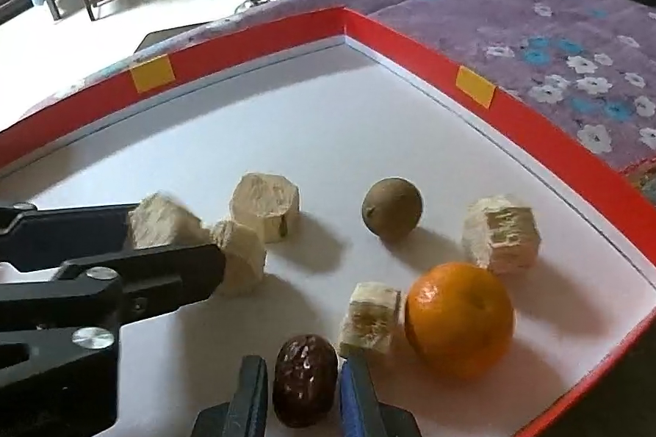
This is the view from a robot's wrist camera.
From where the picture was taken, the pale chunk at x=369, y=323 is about 4.9 inches away.
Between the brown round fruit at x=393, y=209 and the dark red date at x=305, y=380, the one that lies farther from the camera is the brown round fruit.
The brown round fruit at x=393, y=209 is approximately 0.9 inches in width.
